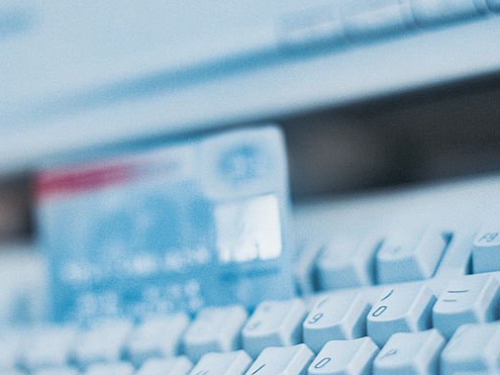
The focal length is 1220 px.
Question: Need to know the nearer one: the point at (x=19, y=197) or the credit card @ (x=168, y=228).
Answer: credit card @ (x=168, y=228)

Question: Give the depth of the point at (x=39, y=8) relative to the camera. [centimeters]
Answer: 46.7

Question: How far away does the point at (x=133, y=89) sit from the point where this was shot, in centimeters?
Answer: 45.8

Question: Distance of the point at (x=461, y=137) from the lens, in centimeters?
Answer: 44.6

